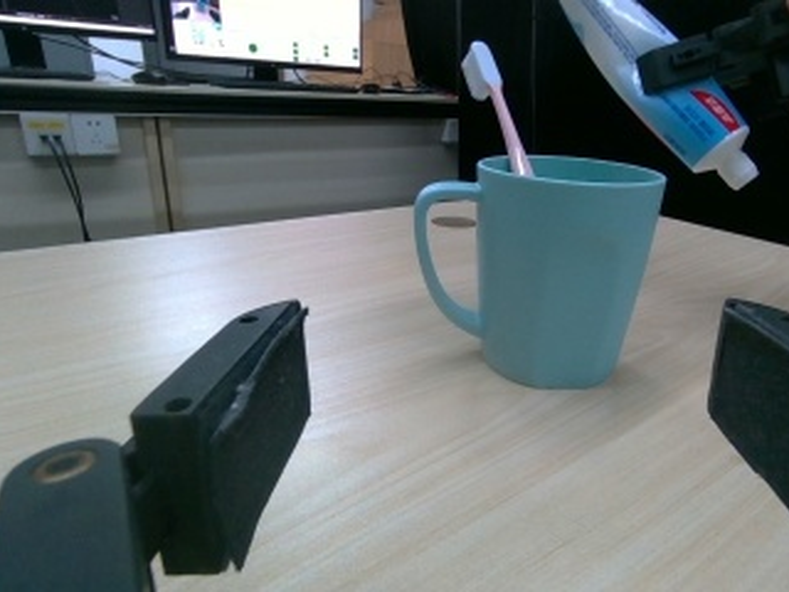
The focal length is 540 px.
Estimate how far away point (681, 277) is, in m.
0.433
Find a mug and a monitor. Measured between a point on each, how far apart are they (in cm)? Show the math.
Mug: at (565, 218), depth ≈ 22.0 cm
Monitor: at (269, 35), depth ≈ 161.5 cm
Offset across the image ≈ 97.5 cm
Depth offset = 161.5 − 22.0 = 139.5 cm
Distance = √(offset across the image² + depth offset²) = √(97.5² + 139.5²) = 170.2 cm
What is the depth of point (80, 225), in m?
1.218
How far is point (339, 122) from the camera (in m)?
1.572
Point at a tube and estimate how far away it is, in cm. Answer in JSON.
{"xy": [689, 117], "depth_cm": 30.8}
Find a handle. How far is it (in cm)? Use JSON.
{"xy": [449, 191], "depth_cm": 24.6}
